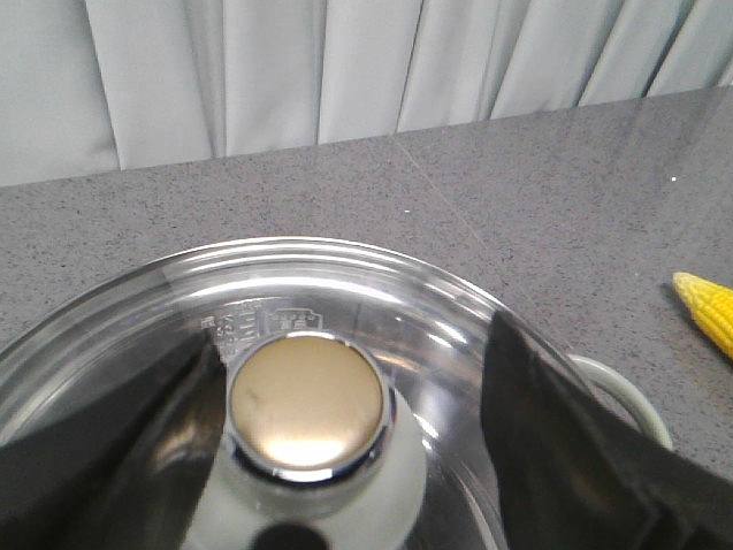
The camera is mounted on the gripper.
Prompt: Depth to the round gold knob @ column 306, row 404, please. (in inches)
Response: 5.5 in

Prompt: Given 35 in, is point column 658, row 199 nearer the camera than that? Yes or no?
Response: yes

Prompt: Tell me which of point column 352, row 83 and point column 336, row 488 is more distant from the lens.
Response: point column 352, row 83

